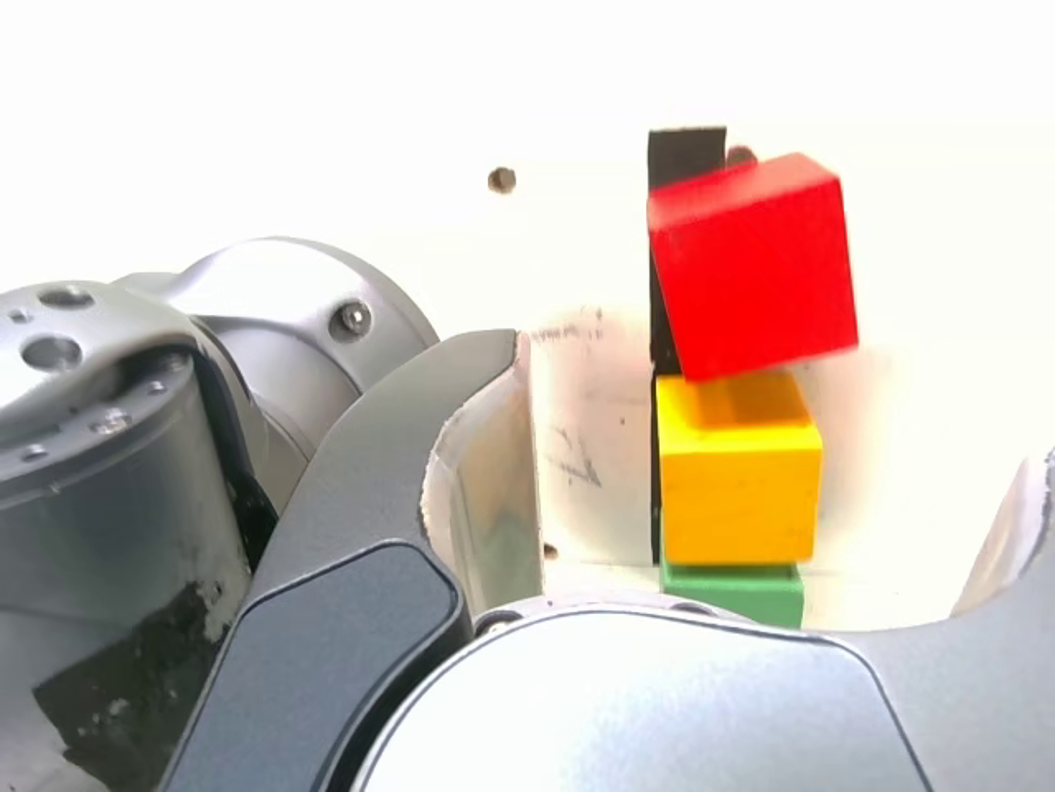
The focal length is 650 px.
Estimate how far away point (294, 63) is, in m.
0.176
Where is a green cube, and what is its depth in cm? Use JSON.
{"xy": [767, 594], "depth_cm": 18.5}
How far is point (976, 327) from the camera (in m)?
0.178
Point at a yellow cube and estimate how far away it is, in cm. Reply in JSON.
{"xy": [742, 449], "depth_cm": 16.4}
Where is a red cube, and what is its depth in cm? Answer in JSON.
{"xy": [749, 238], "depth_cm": 13.9}
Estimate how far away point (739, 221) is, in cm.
13.7
